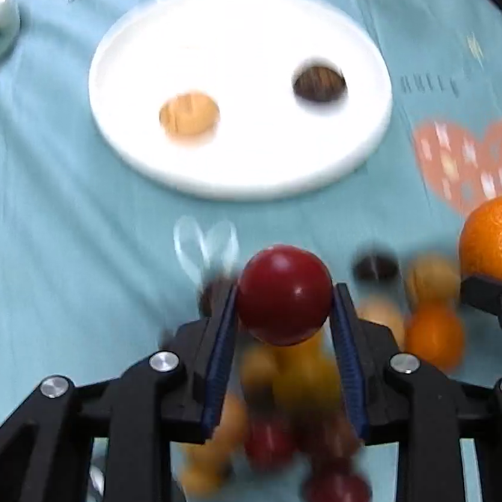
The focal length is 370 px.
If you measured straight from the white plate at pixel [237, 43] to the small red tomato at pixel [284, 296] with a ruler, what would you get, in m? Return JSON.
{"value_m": 0.298}
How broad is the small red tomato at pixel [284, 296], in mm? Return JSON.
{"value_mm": 29}
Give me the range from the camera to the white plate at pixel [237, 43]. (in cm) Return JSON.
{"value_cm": 33.9}
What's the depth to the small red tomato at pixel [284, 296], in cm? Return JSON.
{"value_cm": 10.6}
